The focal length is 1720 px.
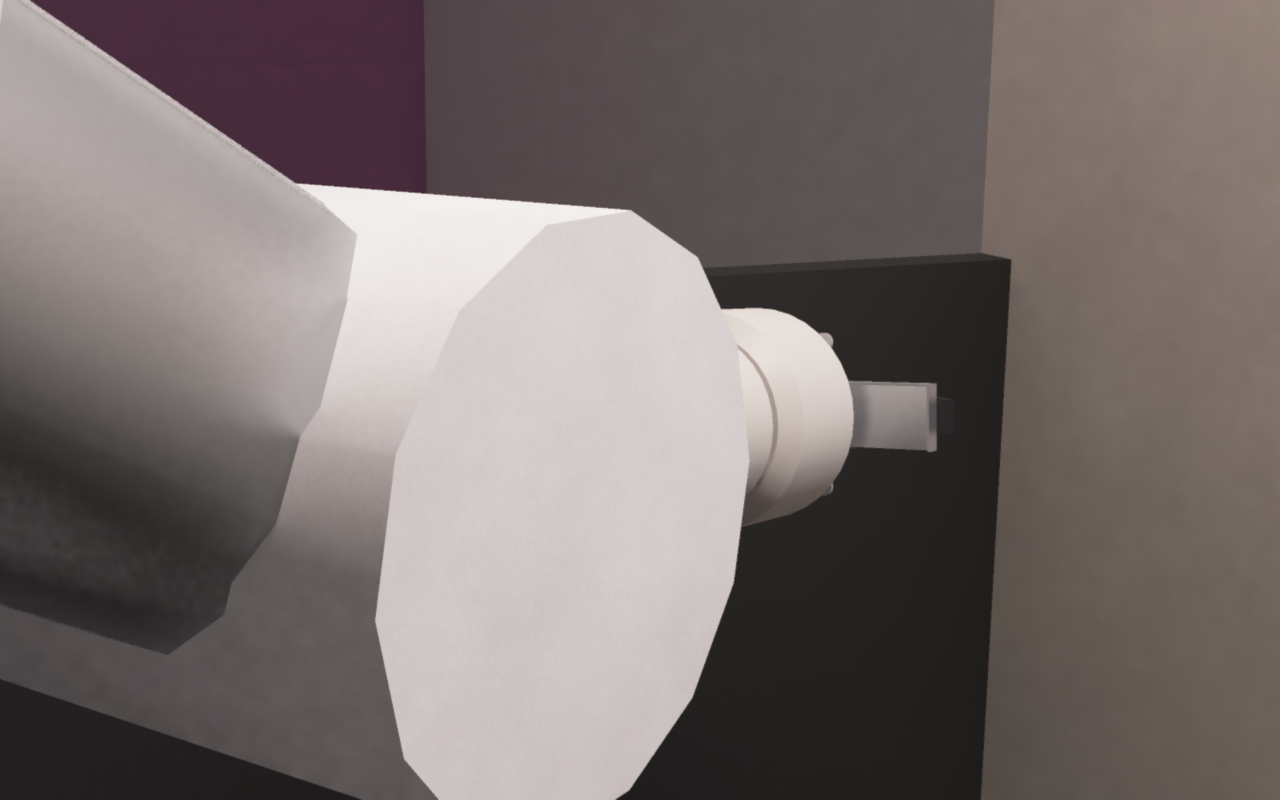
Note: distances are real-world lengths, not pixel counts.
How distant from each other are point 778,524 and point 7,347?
0.46 metres

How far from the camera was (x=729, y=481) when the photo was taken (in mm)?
328

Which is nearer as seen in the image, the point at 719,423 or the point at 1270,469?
the point at 719,423

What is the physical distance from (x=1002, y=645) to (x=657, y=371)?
43.4 cm

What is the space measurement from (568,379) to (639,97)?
3529 millimetres

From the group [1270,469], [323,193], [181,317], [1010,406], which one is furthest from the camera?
[1010,406]

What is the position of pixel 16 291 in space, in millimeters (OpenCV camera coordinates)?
(-77, -13, 211)

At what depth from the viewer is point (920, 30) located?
3213 mm

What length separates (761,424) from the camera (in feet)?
1.35

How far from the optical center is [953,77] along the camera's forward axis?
3178mm

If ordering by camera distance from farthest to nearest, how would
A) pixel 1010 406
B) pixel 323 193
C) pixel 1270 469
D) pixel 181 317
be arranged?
pixel 1010 406 > pixel 1270 469 > pixel 323 193 > pixel 181 317

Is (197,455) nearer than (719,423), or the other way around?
(197,455)

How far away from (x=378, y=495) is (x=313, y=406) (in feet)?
0.06

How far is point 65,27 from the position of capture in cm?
24.5

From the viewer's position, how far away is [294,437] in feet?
0.83

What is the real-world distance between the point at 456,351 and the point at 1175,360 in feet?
1.31

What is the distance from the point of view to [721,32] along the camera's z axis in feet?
11.66

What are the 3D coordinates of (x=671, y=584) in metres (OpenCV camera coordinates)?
(0.006, 0.034, 0.314)

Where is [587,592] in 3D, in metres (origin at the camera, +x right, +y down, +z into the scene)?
(-0.009, 0.033, 0.291)

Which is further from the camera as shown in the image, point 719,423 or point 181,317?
point 719,423

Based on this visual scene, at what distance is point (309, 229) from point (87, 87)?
4.6 cm

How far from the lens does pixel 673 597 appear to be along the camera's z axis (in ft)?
1.03

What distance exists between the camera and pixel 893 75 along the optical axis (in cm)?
327.1
